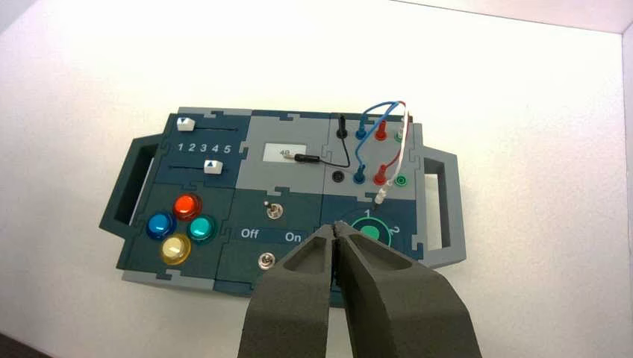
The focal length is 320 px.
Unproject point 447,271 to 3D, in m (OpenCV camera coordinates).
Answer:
(0.163, 0.117, 0.390)

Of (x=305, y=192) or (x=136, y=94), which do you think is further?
(x=136, y=94)

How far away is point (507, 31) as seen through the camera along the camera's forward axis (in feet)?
1.802

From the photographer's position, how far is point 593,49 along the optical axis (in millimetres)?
521

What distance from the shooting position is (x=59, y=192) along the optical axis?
1.537 ft

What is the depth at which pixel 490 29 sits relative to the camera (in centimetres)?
55.4

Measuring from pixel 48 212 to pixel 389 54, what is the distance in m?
0.582

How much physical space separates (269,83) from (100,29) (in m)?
0.371

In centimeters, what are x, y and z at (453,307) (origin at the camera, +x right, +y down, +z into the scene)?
(3.1, 3.0, 7.2)

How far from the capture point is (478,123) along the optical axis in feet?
1.556

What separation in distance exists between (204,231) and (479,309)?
0.326 meters

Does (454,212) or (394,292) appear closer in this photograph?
(394,292)

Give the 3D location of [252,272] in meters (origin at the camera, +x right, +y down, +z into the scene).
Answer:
(-0.063, 0.096, 0.318)

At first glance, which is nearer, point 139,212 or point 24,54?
point 139,212

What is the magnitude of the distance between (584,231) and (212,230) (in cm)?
45.4

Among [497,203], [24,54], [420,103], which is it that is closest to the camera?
[497,203]

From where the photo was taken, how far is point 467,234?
0.406 m

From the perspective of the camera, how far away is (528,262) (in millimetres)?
387

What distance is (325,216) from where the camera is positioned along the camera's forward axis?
1.108ft

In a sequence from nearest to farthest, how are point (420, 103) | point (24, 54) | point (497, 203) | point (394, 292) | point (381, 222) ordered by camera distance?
point (394, 292) → point (381, 222) → point (497, 203) → point (420, 103) → point (24, 54)

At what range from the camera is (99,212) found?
45.0 centimetres

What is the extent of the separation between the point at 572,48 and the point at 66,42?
2.969 feet

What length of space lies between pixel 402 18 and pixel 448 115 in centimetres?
22.0
